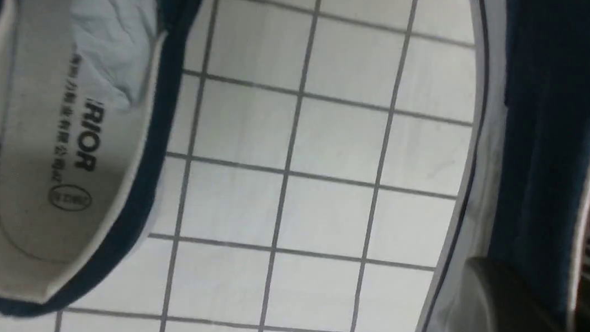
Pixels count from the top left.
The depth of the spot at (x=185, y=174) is 9.7 in.
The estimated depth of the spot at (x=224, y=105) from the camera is 9.6 in.
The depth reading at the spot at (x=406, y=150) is 10.3 in.
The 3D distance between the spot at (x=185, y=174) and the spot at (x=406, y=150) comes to 4.5 in.
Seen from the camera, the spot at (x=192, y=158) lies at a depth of 9.6 in.
